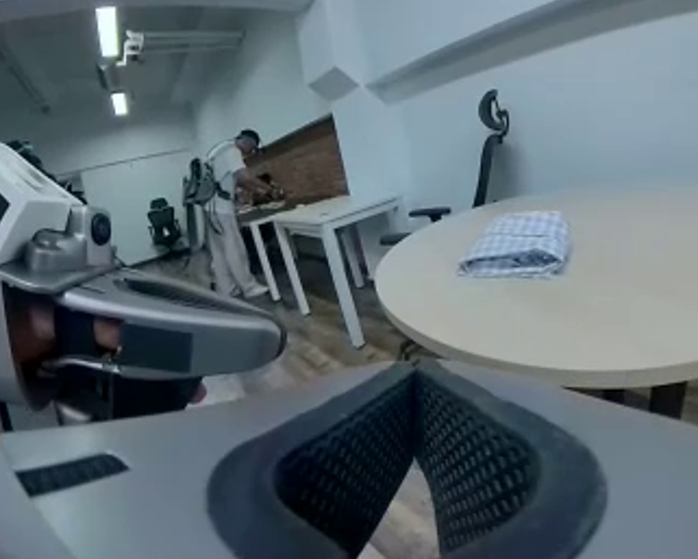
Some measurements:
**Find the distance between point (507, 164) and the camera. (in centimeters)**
approx. 144.2 centimeters

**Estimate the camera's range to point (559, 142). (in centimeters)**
approx. 118.2 centimeters

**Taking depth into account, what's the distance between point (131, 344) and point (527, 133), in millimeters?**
approx. 1627 millimeters

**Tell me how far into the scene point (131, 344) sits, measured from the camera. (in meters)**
approx. 0.141 meters

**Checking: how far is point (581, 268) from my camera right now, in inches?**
approx. 17.6 inches

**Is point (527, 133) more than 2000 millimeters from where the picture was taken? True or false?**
false

